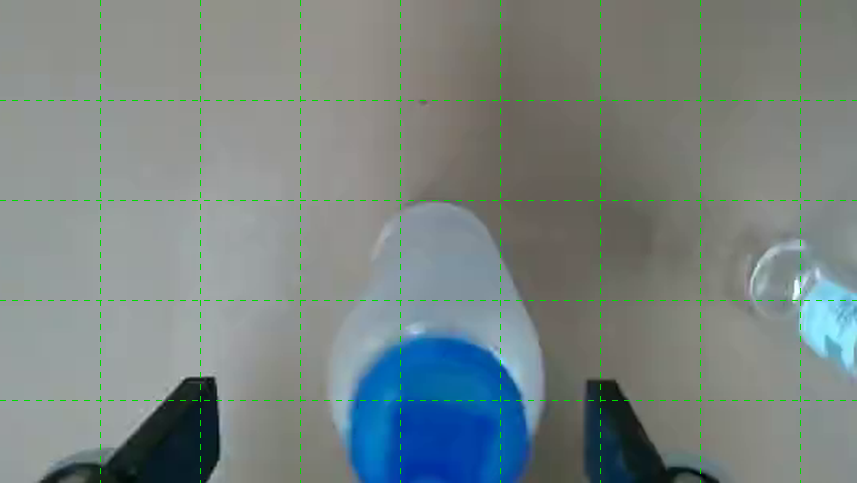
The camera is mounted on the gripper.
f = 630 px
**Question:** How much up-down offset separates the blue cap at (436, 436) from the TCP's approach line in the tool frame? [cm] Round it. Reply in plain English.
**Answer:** In the tool frame, the up-or-down offset from the tool line to the blue cap at (436, 436) is 1 centimetre down.

